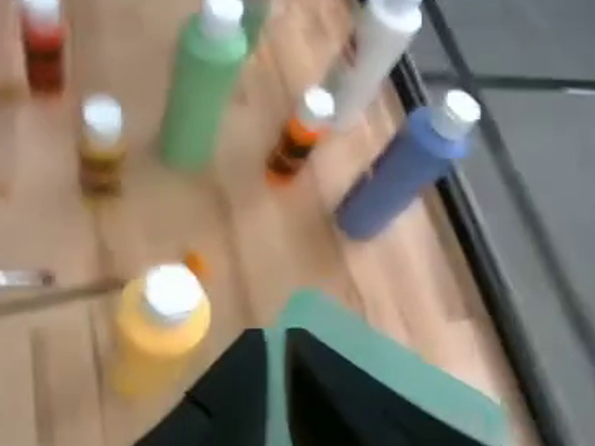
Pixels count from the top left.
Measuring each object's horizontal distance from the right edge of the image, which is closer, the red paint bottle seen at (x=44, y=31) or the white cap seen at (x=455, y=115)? the white cap
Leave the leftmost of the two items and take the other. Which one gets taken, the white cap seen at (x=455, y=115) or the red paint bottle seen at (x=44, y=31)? the white cap
